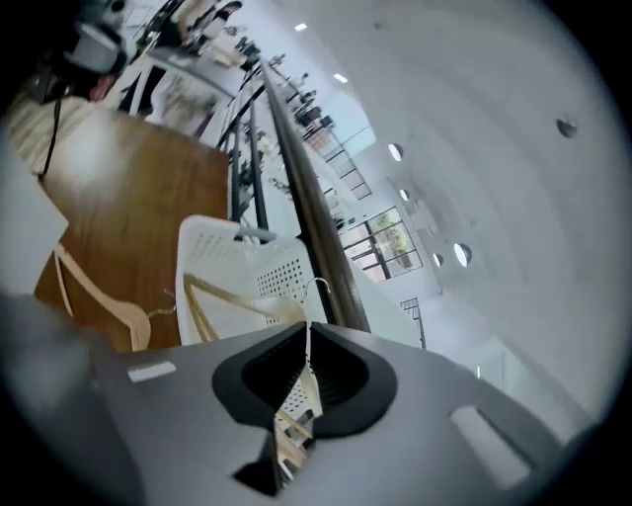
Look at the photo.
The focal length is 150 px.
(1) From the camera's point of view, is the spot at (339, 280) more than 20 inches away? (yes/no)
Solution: No.
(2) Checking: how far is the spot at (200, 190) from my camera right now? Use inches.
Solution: 15.8 inches.
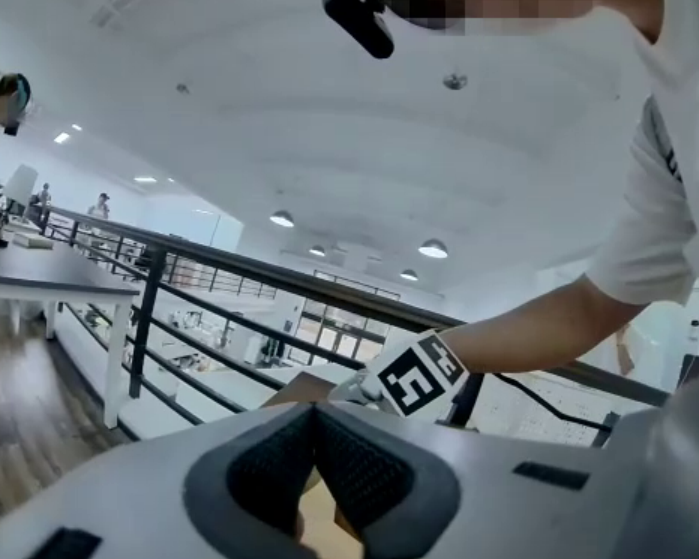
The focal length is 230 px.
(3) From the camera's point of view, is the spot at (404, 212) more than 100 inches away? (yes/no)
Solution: Yes.
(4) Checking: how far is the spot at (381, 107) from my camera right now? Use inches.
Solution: 109.0 inches.
